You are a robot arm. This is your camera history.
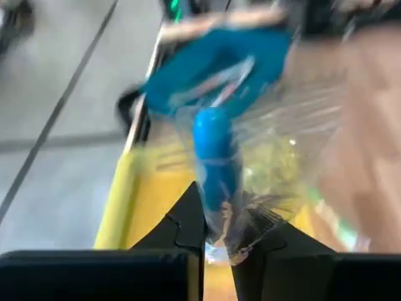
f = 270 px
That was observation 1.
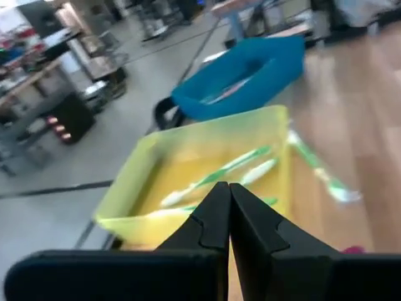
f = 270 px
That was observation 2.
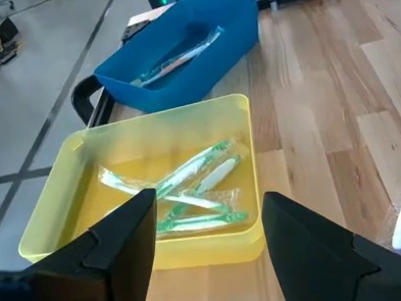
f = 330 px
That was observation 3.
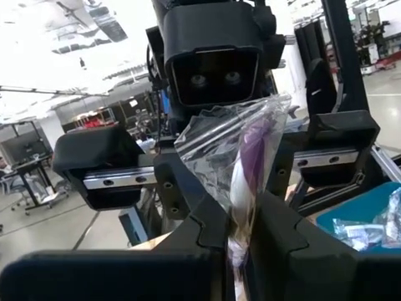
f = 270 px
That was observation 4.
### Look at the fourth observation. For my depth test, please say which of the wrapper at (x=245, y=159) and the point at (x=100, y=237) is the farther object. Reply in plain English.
the point at (x=100, y=237)

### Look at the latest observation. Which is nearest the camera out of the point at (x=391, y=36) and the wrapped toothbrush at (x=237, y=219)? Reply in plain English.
The nearer one is the wrapped toothbrush at (x=237, y=219).

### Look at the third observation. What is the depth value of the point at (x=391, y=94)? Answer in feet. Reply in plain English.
I'd say 1.3 ft.

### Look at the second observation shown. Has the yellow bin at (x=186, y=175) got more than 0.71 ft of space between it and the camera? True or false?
true

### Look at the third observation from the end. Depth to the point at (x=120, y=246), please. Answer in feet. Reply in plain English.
Depth: 1.3 ft.

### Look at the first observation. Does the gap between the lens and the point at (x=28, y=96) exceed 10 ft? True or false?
false

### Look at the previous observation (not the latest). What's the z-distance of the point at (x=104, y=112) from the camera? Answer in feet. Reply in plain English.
1.9 ft or so.

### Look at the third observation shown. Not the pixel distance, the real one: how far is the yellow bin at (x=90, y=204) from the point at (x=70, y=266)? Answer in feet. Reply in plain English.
1.3 ft

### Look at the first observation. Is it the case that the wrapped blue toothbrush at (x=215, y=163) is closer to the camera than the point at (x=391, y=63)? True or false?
true

